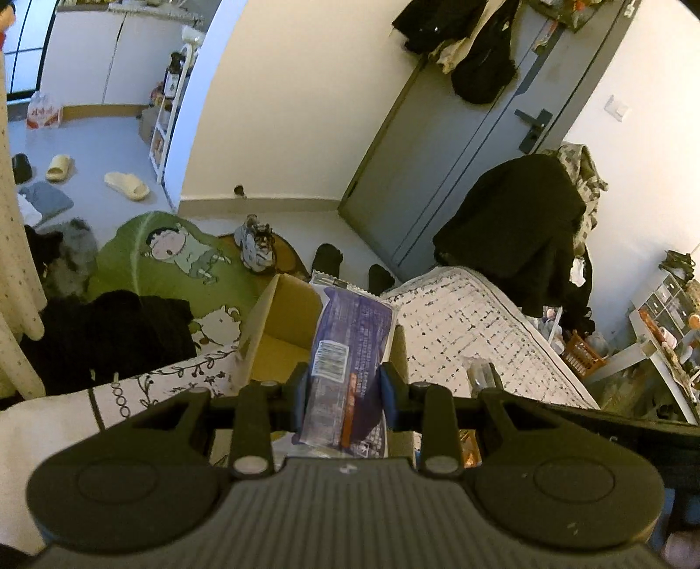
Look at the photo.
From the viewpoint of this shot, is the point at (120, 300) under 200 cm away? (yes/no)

yes

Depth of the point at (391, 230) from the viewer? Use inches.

About 62.7 in from the camera.

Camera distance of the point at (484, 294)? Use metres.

About 0.727 m.

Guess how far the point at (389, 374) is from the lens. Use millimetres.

Somewhere near 126 mm.

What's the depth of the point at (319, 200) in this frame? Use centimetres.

It's about 164.5 cm away.

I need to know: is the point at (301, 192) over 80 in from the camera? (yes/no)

no

